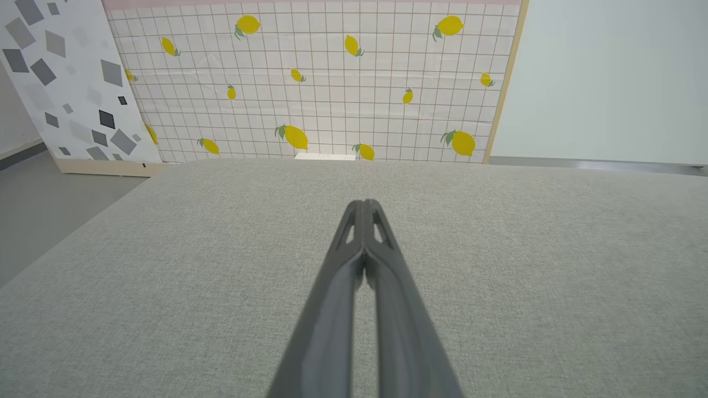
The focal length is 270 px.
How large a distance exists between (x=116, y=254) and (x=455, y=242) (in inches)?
14.22

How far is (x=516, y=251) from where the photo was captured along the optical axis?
10.52 inches

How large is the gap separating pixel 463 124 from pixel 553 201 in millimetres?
625

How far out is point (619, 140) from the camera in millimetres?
1050

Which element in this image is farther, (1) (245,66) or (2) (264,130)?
(2) (264,130)

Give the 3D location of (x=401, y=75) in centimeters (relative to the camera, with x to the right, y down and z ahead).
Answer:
(15.6, -36.2, 84.9)

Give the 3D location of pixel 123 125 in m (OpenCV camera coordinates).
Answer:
(-0.913, -0.257, 1.046)

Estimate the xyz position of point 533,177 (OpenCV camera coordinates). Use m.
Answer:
(0.283, -0.019, 0.415)

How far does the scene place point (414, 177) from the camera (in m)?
0.41

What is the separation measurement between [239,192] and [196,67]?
75.5 centimetres

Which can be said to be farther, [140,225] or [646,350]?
[140,225]

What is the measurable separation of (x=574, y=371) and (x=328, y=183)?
0.32m

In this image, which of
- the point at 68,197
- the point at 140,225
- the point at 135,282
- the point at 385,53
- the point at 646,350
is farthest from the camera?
the point at 68,197

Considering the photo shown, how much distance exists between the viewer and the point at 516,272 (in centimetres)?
24.6

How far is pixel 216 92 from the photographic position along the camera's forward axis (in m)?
0.93

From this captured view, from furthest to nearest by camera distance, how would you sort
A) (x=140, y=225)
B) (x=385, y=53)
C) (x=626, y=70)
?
(x=626, y=70) → (x=385, y=53) → (x=140, y=225)

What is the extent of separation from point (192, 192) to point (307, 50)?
0.63 m

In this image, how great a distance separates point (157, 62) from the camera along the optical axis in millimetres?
895

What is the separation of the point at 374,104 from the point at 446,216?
67.0 centimetres

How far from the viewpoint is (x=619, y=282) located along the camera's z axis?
0.767 ft

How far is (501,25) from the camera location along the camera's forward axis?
753 mm

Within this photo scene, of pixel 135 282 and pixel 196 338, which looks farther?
pixel 135 282

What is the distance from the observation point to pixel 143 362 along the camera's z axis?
0.19 meters
